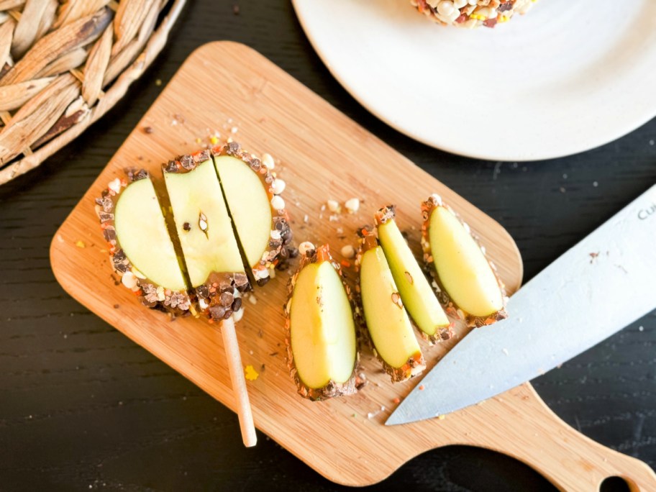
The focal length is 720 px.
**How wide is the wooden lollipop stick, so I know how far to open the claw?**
0.6cm

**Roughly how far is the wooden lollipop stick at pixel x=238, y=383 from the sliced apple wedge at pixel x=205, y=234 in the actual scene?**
7.0cm

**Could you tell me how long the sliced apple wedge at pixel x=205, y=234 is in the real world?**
7.5cm

